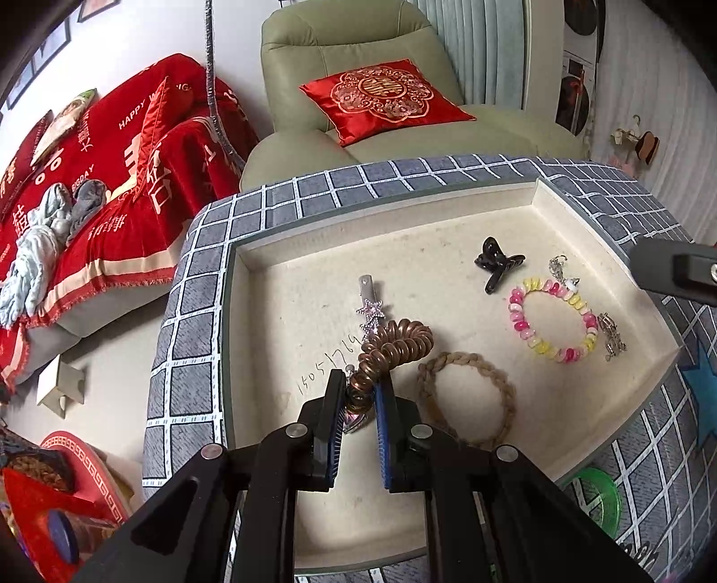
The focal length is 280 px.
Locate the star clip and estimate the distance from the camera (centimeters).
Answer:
(371, 309), 16.8 centimeters

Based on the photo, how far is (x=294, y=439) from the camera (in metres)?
0.07

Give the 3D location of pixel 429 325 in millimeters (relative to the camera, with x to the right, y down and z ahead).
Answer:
(42, 11, 167)

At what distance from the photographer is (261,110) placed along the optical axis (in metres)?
1.09

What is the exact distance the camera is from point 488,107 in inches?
28.42

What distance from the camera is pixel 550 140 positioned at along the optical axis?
54.6cm

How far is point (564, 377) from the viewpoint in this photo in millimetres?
133

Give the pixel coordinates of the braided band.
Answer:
[466, 394]

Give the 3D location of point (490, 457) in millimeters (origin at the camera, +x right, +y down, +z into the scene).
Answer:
(38, 44, 66)

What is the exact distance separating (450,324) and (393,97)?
2.518ft

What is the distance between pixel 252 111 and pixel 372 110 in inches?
34.52

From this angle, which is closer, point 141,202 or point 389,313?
point 389,313

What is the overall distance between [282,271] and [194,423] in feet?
0.43

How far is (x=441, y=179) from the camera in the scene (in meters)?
0.28

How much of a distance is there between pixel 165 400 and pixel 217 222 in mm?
203

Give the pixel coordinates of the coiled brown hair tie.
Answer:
(389, 348)

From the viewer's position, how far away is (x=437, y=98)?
2.139 ft

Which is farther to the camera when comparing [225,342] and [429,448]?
[225,342]

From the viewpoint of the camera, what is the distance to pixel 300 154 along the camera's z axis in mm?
518

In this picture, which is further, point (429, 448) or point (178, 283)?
point (178, 283)

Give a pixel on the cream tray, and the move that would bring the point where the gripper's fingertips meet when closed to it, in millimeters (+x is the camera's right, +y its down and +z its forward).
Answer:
[286, 314], offset (-51, -30, 54)
